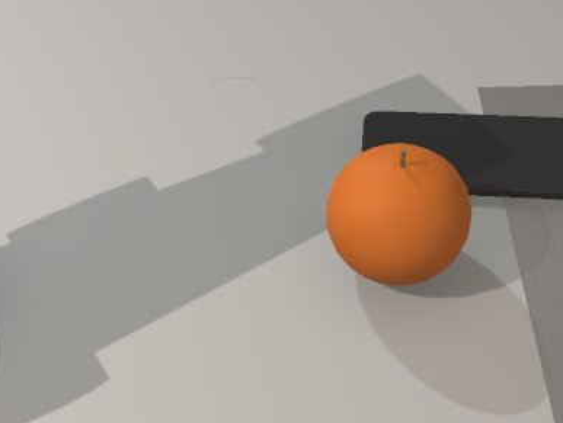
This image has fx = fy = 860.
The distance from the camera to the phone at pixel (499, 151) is 0.53 m.
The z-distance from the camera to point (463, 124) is 0.55 m.
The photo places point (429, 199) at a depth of 0.43 m.
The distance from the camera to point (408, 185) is 0.43 m.
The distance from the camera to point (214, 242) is 0.50 m.
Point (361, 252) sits 0.44 m from the camera.
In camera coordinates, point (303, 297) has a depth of 0.47 m.
